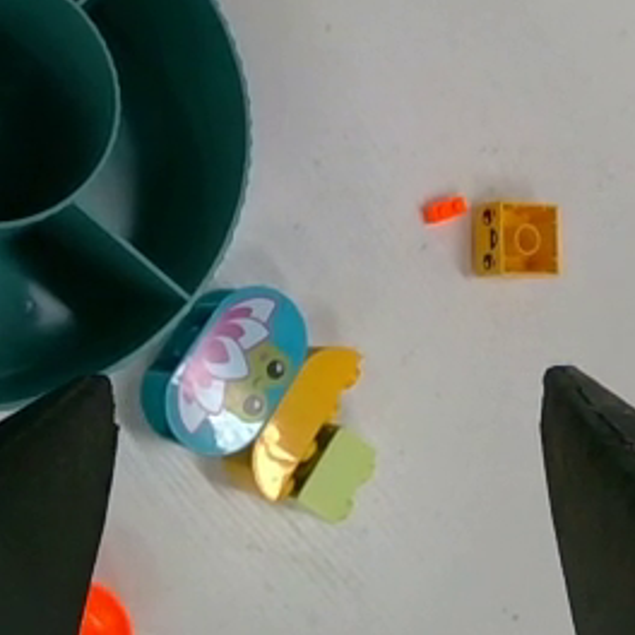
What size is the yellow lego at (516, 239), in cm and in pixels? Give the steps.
Physical span ≈ 3.8 cm
Opposite edges: (475, 239), (559, 239)
Span in the image = 559 − 475 = 84 px
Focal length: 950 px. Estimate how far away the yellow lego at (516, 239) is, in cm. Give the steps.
Distance from the camera = focal length × physical span ÷ span in the image = 950 × 3.8 ÷ 84 = 43.0 cm
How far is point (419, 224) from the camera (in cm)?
40.6
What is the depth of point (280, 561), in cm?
36.8
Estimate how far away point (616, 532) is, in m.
0.106
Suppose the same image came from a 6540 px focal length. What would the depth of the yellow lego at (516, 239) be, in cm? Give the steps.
Distance from the camera = focal length × physical span ÷ span in the image = 6540 × 3.8 ÷ 84 = 295.9 cm
